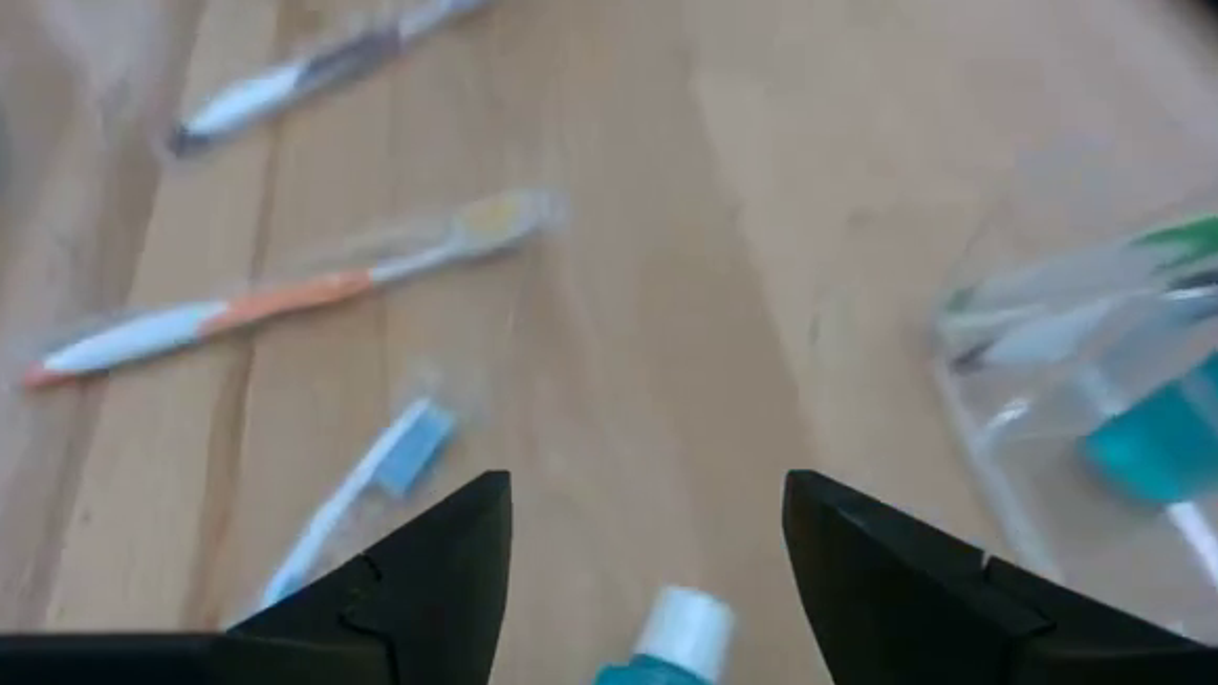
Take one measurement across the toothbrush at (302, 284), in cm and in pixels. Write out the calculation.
Actual size ≈ 18.6 cm
Endpoints: (32, 367), (551, 208)
Size in the image = √((551 − 32)² + (367 − 208)²) = 543 px
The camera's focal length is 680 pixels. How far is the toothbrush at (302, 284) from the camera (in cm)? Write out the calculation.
Distance from the camera = focal length × actual size / size in the image = 680 × 18.6 / 543 = 23.3 cm
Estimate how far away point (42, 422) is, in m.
0.217
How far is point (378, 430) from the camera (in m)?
0.220
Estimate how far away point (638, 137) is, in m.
0.301
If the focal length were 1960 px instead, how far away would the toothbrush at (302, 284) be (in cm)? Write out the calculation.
Distance from the camera = focal length × actual size / size in the image = 1960 × 18.6 / 543 = 67.1 cm
